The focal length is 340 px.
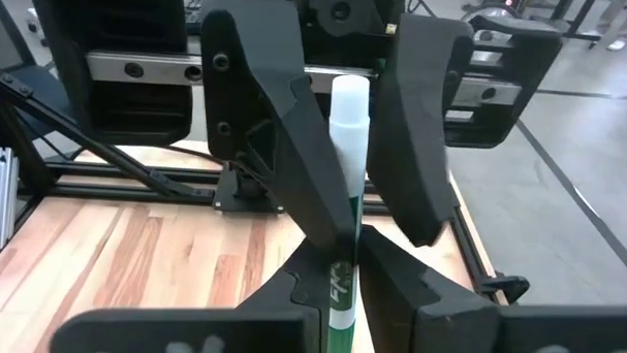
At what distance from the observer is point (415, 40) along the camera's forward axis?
0.346 feet

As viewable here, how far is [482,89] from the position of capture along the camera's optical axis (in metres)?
0.142

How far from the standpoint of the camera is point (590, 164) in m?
2.256

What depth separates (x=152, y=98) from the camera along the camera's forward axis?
13.3cm

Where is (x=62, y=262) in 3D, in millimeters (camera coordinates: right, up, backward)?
(-371, -127, -487)

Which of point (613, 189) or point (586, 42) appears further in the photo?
point (586, 42)

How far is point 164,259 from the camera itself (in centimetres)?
50.7

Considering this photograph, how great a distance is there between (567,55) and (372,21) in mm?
4704

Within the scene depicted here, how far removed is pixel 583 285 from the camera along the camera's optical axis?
5.069 ft

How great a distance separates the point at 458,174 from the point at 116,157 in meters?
1.939

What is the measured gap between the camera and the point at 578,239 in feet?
5.731

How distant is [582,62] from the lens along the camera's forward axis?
11.659 feet

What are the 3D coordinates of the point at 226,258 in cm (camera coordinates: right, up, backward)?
(-13.5, -12.7, -51.9)

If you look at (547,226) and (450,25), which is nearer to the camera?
(450,25)

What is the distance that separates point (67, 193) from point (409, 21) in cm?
65.8

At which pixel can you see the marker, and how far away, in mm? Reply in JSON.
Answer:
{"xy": [351, 149], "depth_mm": 77}

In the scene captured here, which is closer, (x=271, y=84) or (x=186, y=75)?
(x=271, y=84)
